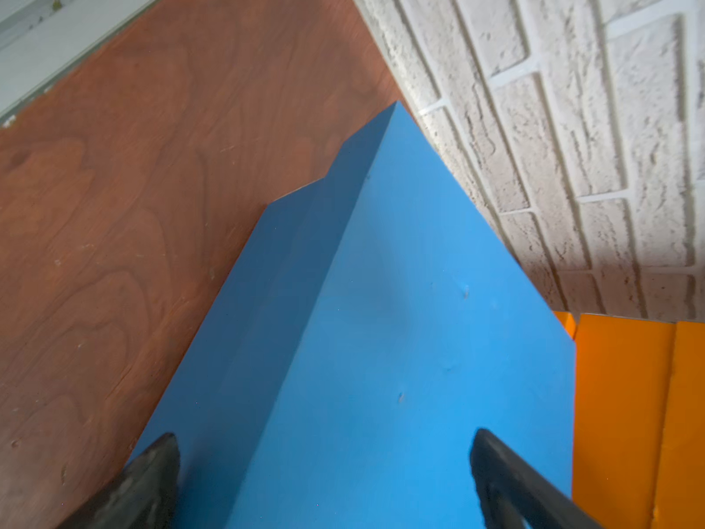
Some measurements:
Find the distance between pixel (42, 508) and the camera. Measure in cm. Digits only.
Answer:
15.2
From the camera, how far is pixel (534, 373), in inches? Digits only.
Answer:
8.2
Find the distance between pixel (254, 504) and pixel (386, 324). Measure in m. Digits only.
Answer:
0.073
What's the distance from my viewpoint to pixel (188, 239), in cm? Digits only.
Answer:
20.2
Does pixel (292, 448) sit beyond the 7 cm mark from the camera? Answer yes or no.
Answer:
Yes
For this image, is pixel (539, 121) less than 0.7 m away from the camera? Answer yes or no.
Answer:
Yes
